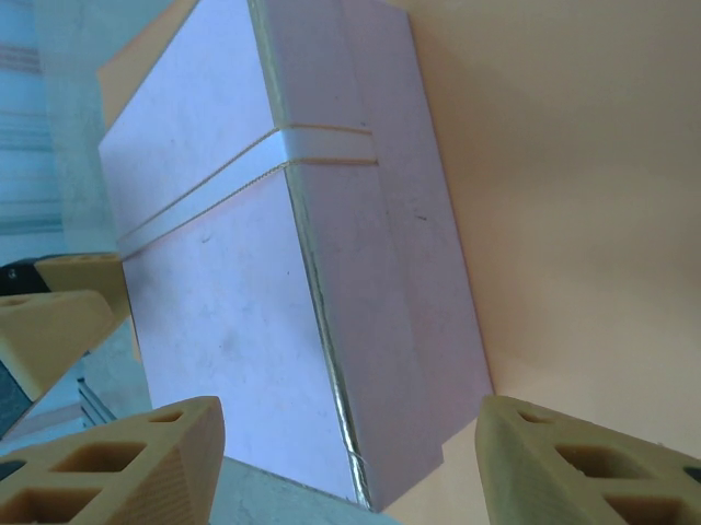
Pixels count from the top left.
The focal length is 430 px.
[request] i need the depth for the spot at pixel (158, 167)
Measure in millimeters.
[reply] Around 164 millimeters.
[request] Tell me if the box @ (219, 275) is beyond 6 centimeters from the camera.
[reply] Yes.
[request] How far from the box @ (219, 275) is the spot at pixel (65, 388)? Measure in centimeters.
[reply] Around 69.7 centimeters.
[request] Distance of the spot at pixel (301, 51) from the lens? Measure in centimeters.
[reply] Around 11.3 centimeters.
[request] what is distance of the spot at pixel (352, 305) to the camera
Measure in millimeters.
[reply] Around 110 millimeters.
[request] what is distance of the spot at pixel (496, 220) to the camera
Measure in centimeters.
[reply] Around 14.4 centimeters.
